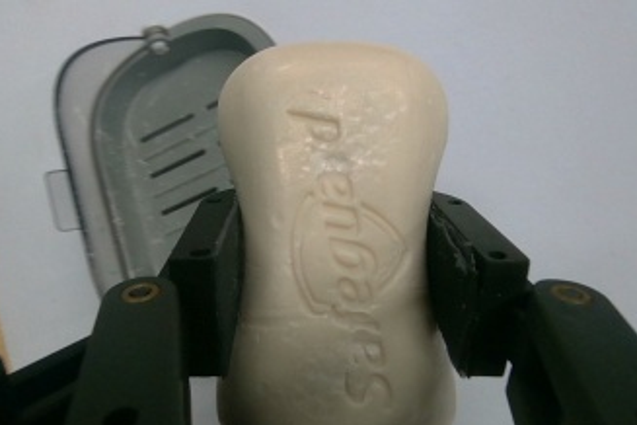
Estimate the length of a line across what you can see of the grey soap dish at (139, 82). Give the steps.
Physical size ≈ 10.1 cm
Opposite edges: (99, 289), (175, 26)
Size in pixels = √((175 - 99)² + (289 - 26)²) = 274 px
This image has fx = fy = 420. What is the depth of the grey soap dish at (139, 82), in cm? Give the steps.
Depth = focal length × physical size / size in pixels = 420 × 10.1 / 274 = 15.5 cm
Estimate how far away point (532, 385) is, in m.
0.069
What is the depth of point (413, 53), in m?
0.208
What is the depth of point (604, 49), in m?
0.210
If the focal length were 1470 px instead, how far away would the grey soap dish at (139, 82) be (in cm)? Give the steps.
Depth = focal length × physical size / size in pixels = 1470 × 10.1 / 274 = 54.2 cm
